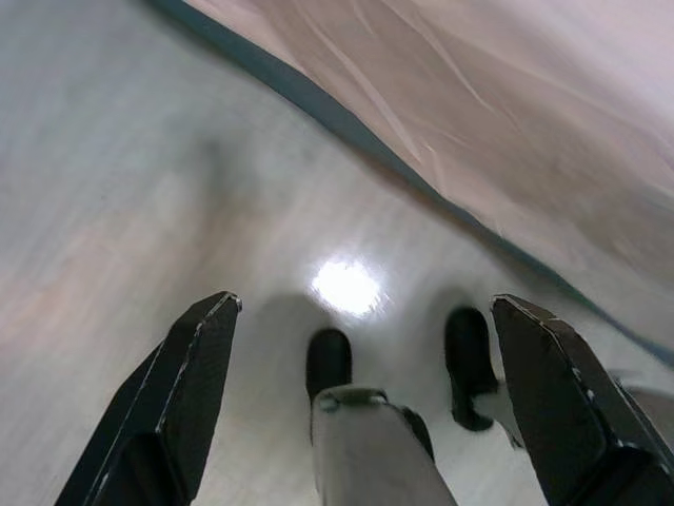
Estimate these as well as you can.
Q: What's the length of the vector from the spot at pixel (28, 427) to the floor at (126, 191) in cm?
A: approx 35.3 centimeters
Q: Find the distance between the spot at pixel (474, 265) and the camera. (in cm)
A: Looks like 64.4 centimeters.
Q: Estimate the real-world distance between the spot at pixel (127, 77) and the spot at pixel (254, 373). (in cm)
A: Roughly 45.3 centimeters.
Q: Tell me the distance between the spot at pixel (474, 265) and the spot at pixel (583, 427). (in cm)
A: Roughly 59.4 centimeters in a straight line.
